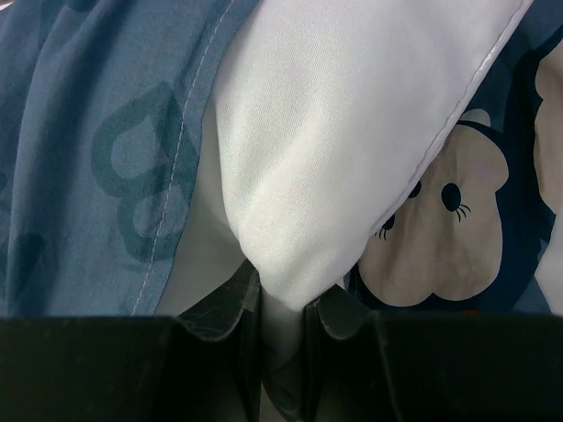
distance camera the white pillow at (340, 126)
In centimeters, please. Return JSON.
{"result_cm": 9.7}
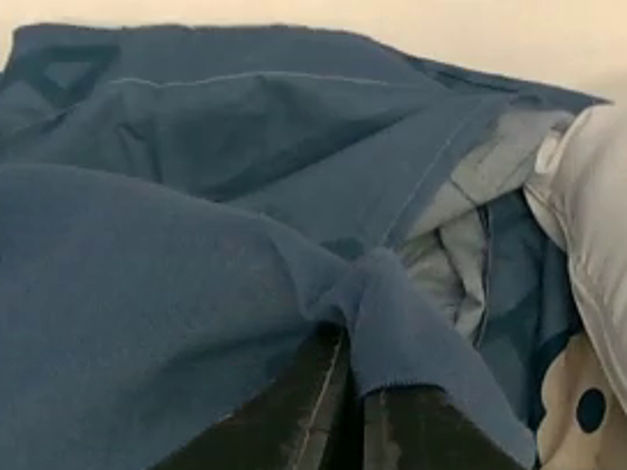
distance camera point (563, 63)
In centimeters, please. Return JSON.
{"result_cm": 46.0}
